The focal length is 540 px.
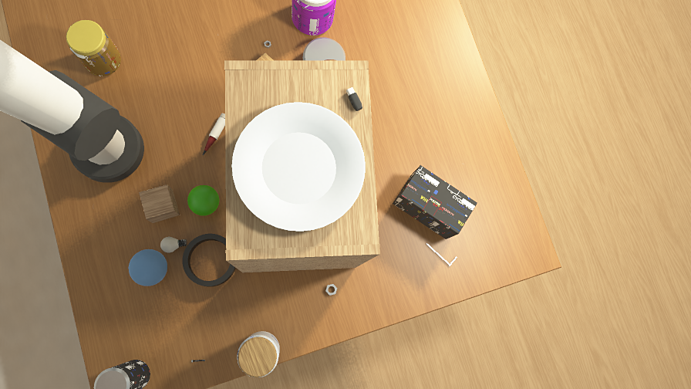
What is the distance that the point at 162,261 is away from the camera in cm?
95.0

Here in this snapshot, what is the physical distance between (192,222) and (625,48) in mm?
1730

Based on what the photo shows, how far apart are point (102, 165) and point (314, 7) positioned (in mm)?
486

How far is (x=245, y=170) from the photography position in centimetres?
74.4

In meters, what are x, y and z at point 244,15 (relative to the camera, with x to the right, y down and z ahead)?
(-0.208, -0.367, 1.110)

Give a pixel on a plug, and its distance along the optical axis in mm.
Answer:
(354, 99), 783 mm

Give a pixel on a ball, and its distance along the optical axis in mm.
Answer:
(147, 267), 929 mm

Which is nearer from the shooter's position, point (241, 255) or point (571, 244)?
point (241, 255)

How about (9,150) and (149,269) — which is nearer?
(149,269)

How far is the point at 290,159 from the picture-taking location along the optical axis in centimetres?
76.4

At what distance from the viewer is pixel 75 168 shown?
1013mm

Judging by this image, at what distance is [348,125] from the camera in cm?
76.7

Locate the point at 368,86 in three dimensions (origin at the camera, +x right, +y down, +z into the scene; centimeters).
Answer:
(3.4, -15.9, 80.2)

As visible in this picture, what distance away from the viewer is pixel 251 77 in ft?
2.580

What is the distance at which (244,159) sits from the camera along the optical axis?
2.451 ft

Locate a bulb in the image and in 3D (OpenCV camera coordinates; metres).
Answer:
[172, 244], at (-0.313, 0.090, 0.978)

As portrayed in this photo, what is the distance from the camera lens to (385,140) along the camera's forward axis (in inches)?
42.81

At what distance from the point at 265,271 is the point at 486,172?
1.577 ft

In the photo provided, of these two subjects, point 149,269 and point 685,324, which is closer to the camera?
point 149,269

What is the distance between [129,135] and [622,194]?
160.8 cm
